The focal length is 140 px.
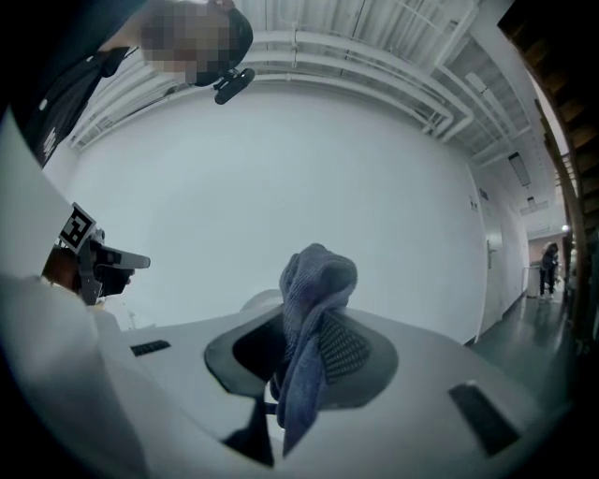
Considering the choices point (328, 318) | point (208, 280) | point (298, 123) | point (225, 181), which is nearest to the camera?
point (328, 318)

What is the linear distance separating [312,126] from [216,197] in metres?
0.798

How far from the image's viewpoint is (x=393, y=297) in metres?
0.668

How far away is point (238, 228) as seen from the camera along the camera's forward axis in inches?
26.43

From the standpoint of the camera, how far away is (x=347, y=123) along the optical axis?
2.930 ft

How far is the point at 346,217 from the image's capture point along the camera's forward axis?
732 millimetres

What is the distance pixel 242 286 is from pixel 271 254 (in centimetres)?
21.1

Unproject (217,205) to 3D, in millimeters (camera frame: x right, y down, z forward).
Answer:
(-459, -167, 686)

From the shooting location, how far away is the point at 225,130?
2.602ft

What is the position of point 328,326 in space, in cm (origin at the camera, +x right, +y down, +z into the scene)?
(1.8, 6.2, 8.7)

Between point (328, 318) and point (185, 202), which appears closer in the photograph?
point (328, 318)

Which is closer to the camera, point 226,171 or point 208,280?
point 208,280

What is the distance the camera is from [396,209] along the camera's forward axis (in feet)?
2.543

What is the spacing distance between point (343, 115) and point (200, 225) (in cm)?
130.5

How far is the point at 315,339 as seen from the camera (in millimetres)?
90

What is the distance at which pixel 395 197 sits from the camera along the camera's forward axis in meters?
0.791

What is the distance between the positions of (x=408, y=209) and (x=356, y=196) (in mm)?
389

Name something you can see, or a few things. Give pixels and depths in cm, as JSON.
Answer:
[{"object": "cloth", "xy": [314, 324], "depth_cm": 8.8}]
